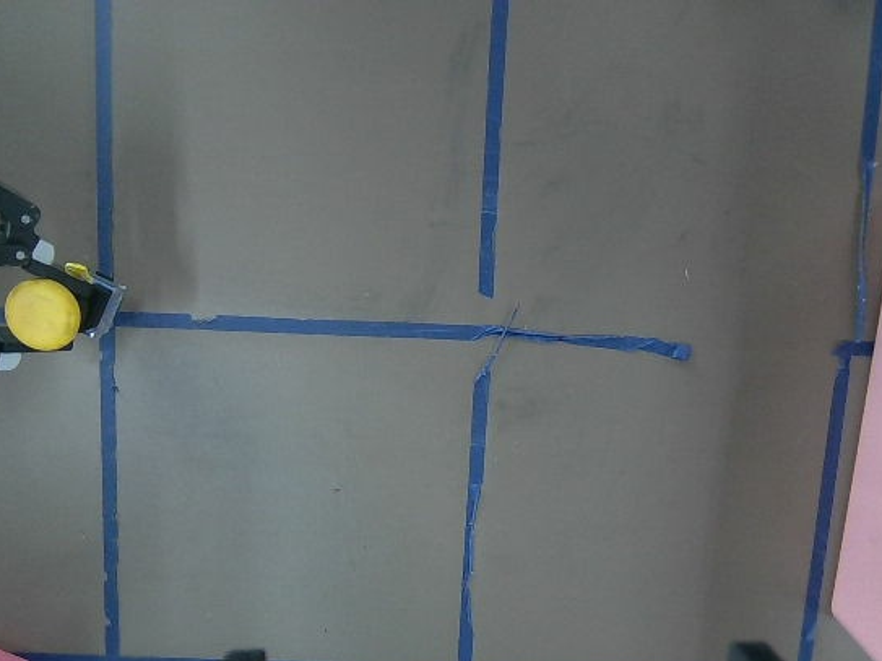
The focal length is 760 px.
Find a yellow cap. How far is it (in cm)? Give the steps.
Location: (41, 309)
Edge pixels: (43, 280), (43, 349)
Span in the image = 349 - 280 = 69 px
Physical span ≈ 3.5 cm
Distance from the camera = focal length * physical span / span in the image = 760 * 3.5 / 69 = 38.6 cm
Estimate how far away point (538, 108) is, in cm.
46.3
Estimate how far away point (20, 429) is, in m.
0.493
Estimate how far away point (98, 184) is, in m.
0.469
